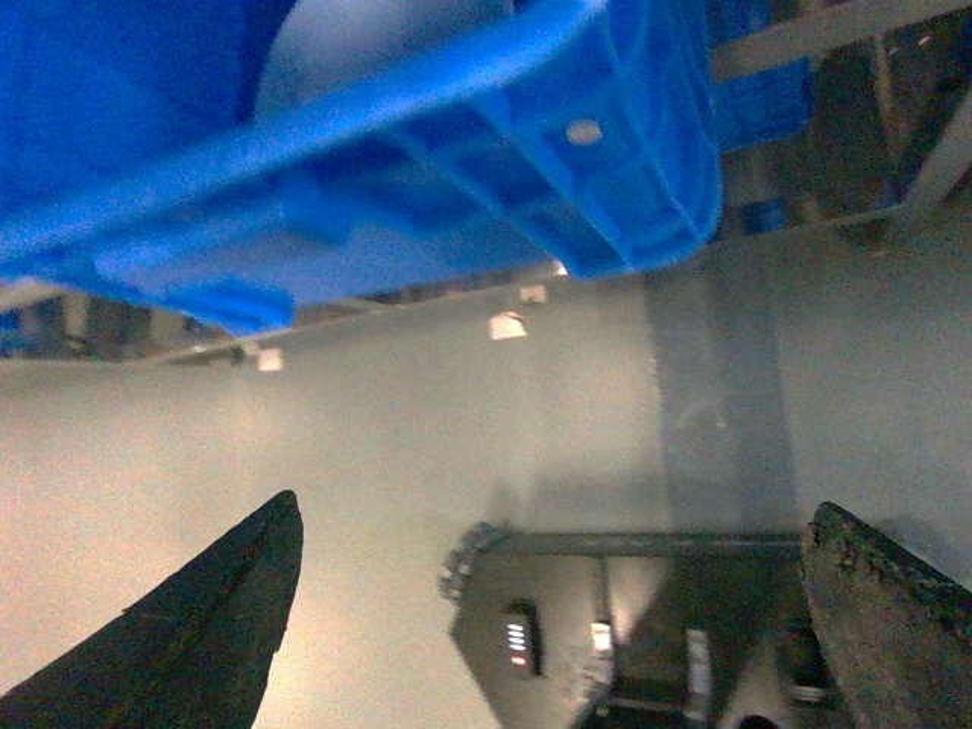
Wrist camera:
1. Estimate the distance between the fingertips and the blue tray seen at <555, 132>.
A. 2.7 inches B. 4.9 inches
B
